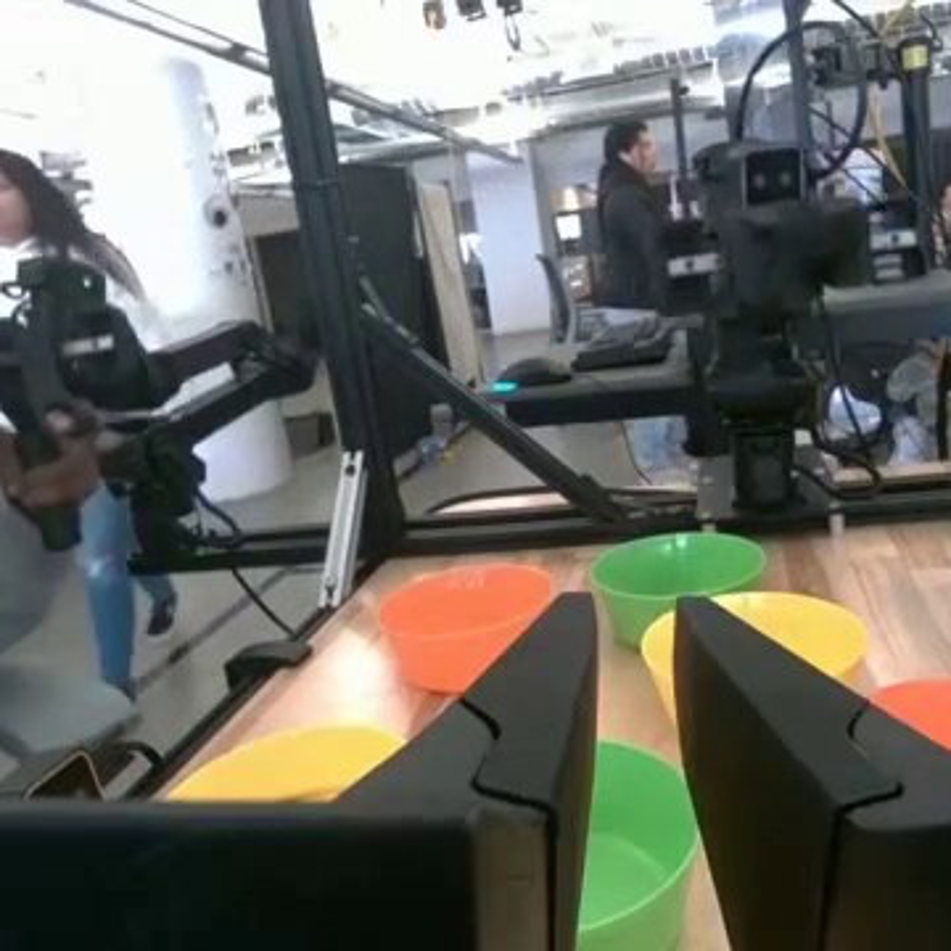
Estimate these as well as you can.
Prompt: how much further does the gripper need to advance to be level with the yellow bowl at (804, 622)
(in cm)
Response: 34.3 cm

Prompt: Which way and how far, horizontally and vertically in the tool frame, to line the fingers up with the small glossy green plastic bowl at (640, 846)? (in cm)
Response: 2.4 cm right, 22.5 cm down

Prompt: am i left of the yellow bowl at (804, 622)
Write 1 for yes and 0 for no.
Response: 1

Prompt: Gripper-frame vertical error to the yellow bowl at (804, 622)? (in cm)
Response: 19.6 cm down

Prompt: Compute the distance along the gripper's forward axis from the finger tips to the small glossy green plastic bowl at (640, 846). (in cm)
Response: 19.8 cm

